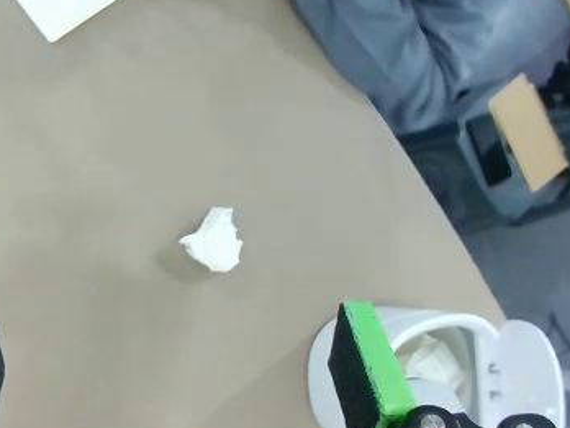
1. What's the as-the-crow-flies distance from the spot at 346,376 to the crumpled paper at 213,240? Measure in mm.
382 mm
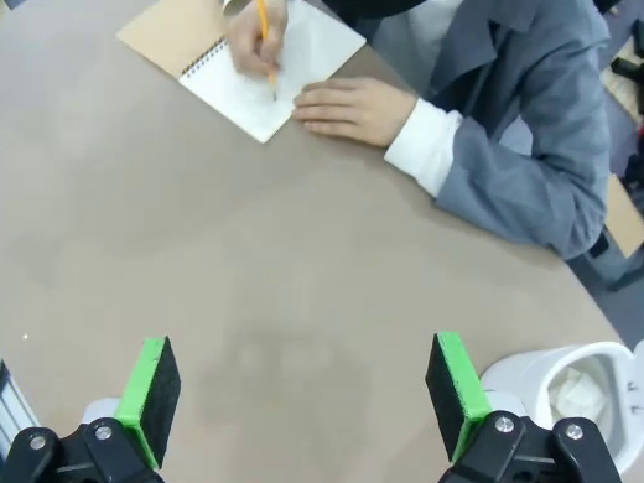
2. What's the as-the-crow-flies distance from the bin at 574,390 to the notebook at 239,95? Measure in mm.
496 mm
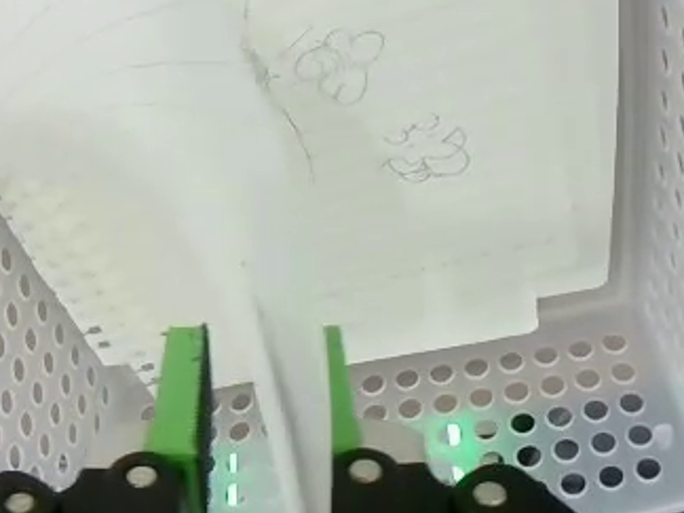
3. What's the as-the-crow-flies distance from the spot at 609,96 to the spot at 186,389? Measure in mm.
133 mm
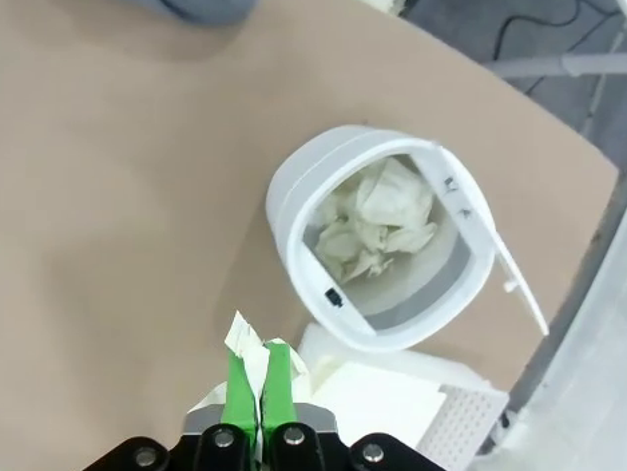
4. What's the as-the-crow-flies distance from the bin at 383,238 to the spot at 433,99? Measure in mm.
138 mm
